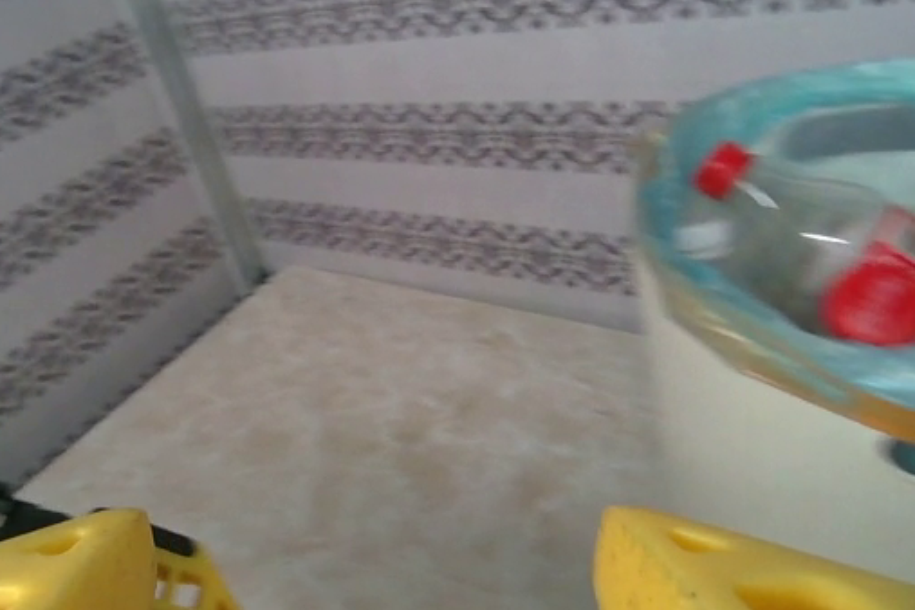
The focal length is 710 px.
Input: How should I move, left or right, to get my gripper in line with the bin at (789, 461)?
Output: right
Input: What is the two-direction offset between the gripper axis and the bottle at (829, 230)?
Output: right 23.7 cm and down 6.5 cm
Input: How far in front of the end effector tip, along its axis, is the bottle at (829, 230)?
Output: 26.7 cm
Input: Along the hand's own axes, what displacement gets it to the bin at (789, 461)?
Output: right 16.1 cm, down 10.9 cm and forward 14.2 cm
